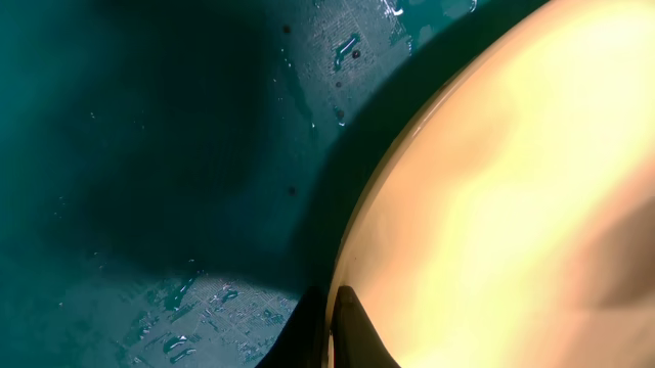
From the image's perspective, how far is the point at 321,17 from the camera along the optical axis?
0.074m

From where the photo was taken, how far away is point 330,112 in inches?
3.24

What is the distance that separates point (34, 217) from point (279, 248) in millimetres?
58

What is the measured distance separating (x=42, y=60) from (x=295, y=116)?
5.3 cm

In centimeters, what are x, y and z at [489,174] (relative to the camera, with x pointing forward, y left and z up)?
(9.6, -4.6, 0.3)

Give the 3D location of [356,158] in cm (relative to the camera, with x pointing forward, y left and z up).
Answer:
(8.8, -0.7, 0.7)

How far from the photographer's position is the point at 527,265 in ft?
0.367

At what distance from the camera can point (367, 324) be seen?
0.232ft

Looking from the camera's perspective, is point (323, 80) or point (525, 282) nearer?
point (323, 80)

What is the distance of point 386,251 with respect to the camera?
0.322 ft

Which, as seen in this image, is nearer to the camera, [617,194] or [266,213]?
[266,213]

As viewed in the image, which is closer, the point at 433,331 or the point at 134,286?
the point at 134,286

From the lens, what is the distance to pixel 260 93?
78 millimetres

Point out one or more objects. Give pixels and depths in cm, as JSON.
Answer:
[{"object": "tray floor", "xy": [155, 153], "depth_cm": 7.8}]

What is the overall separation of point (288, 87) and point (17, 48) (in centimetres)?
5.4

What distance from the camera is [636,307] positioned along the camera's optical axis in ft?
0.436

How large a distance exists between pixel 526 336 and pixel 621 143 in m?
0.075

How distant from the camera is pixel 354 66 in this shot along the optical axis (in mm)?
80
